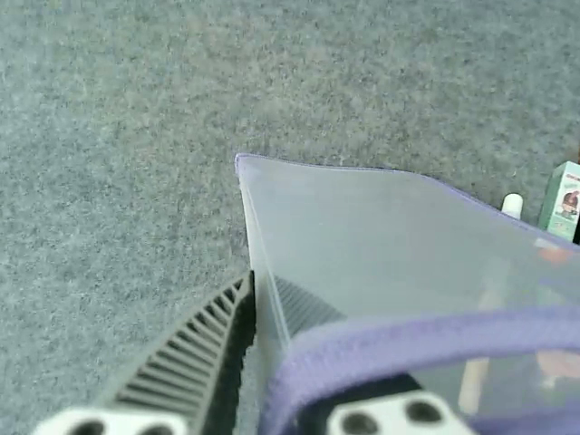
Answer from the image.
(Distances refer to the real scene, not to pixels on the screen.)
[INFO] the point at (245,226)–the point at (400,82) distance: 0.132 m
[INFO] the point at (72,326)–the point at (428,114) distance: 0.243 m
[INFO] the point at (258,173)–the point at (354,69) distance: 0.093 m
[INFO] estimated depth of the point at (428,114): 0.259 m
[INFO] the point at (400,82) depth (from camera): 0.260 m
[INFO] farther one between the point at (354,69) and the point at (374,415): The point at (354,69)
